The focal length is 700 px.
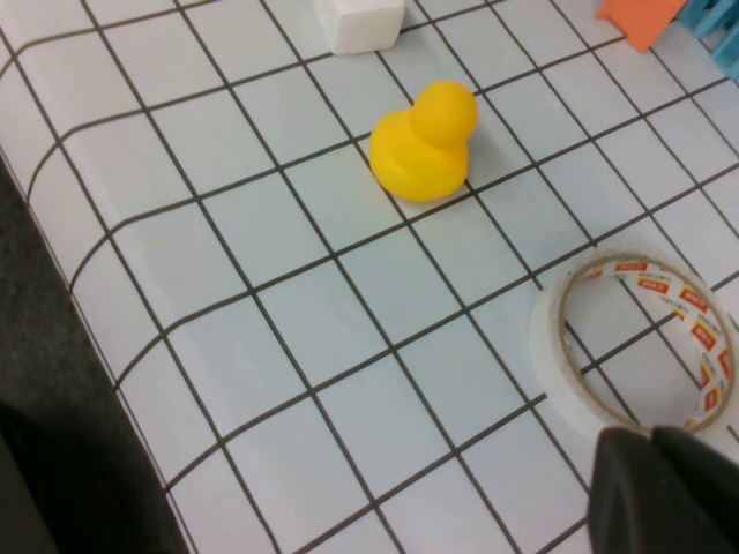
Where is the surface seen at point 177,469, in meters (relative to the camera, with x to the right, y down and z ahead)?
(-0.068, 0.069, 0.260)

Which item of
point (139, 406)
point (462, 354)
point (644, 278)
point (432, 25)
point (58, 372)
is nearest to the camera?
point (139, 406)

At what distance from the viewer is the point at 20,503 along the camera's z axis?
3.004ft

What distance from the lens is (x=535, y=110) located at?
1.232 ft

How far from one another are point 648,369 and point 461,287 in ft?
0.309

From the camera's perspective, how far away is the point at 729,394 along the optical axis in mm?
305

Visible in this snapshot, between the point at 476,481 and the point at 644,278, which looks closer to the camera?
the point at 476,481

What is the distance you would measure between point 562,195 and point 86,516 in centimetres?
91.2

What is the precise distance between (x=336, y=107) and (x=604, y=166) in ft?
0.478

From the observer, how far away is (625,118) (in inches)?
15.36

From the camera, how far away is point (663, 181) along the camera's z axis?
37.7cm

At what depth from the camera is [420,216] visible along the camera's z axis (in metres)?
0.326

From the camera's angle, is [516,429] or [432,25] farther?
[432,25]

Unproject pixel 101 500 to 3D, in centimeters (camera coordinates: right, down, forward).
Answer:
(-38.0, 31.7, 103.1)

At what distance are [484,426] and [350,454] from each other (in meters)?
0.059

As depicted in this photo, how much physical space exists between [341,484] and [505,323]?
0.105 metres

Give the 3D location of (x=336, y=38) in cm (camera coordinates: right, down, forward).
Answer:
(-1.2, -12.1, 34.5)

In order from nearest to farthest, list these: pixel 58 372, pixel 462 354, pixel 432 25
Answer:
1. pixel 462 354
2. pixel 432 25
3. pixel 58 372

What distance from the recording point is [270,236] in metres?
0.302

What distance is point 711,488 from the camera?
92 mm

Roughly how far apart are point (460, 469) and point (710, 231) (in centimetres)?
19.8

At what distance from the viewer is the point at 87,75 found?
1.022 feet

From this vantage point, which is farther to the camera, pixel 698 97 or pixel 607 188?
pixel 698 97
